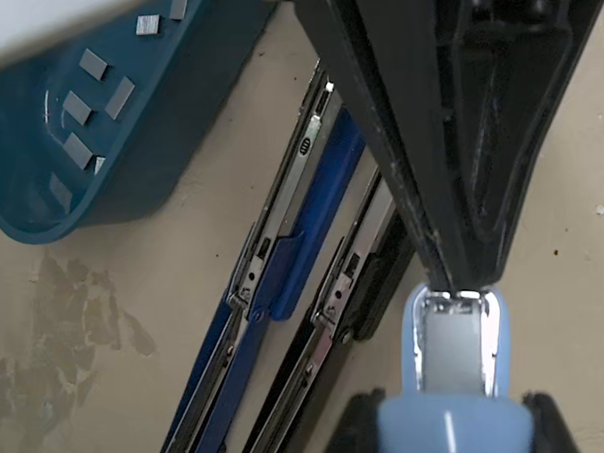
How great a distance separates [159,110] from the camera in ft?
1.006

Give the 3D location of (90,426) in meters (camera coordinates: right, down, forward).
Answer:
(-0.124, 0.113, 0.412)

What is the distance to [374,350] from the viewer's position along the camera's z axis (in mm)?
298

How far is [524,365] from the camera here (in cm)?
25.2

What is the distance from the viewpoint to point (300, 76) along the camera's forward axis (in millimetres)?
323

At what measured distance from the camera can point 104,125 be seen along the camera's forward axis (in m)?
0.404

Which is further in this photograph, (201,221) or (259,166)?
(201,221)

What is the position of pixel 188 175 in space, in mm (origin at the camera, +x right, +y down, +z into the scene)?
(-68, -34, 370)

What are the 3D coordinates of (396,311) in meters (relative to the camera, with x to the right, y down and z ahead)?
(0.051, 0.041, 0.289)

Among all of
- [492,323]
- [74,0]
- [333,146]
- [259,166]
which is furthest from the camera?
[259,166]

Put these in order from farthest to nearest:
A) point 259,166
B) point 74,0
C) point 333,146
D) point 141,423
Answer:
1. point 141,423
2. point 259,166
3. point 333,146
4. point 74,0

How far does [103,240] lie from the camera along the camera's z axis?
41.0 centimetres

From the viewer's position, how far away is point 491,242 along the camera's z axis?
0.126m

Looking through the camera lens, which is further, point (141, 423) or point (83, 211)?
point (141, 423)

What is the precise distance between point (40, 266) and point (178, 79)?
20.2cm

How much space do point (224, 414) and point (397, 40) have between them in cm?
27.0

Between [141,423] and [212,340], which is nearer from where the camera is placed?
[212,340]

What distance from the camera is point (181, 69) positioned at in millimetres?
299

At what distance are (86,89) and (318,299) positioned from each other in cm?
23.9

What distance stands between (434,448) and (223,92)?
294mm

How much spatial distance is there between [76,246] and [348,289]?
22.7 cm

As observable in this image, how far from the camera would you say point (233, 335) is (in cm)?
32.0

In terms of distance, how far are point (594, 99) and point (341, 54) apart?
6.74 inches
